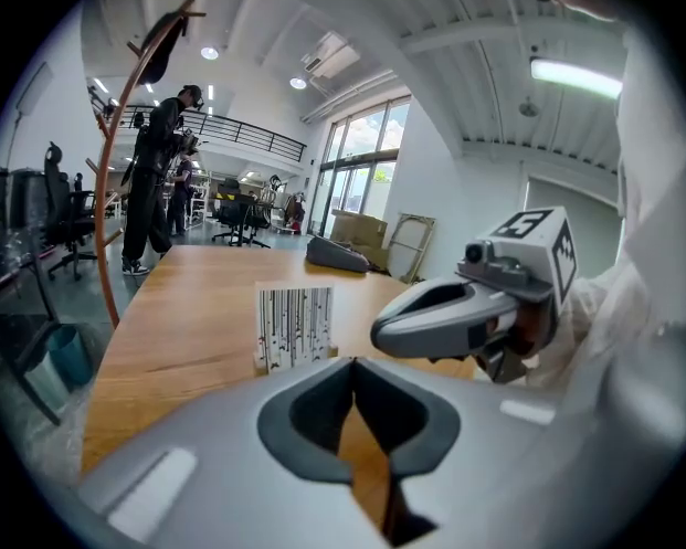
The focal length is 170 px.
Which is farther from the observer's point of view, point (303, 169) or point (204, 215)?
point (303, 169)

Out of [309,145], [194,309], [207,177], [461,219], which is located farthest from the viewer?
[309,145]

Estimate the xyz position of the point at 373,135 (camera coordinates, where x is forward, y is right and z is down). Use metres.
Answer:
(3.600, 0.794, -3.686)

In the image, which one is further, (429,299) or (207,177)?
(207,177)

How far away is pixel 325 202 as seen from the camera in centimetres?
502.4

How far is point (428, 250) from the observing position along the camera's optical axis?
2459 mm

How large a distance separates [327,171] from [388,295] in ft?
18.379

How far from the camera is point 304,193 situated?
533.2cm

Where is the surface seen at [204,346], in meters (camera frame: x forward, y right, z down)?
(0.208, -0.218, 0.113)

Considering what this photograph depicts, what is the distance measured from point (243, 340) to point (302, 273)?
16.01 inches

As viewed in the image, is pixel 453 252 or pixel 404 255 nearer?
pixel 453 252

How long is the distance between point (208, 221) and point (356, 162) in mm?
4761

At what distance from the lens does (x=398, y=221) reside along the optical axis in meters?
2.876

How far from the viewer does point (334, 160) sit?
15.458 feet

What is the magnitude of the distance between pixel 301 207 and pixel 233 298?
5251mm

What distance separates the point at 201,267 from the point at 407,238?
2.801 m

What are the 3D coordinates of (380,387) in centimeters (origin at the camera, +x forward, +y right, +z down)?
(7.8, 2.0, 6.0)

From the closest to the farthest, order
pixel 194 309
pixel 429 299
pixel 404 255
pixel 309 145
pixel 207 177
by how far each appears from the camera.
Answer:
pixel 429 299 < pixel 194 309 < pixel 404 255 < pixel 207 177 < pixel 309 145

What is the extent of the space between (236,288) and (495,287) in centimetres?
50.0

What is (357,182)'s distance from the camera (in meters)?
4.150

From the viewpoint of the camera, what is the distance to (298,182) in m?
5.538

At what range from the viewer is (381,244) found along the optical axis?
2.824 metres

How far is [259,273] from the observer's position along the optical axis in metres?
0.531
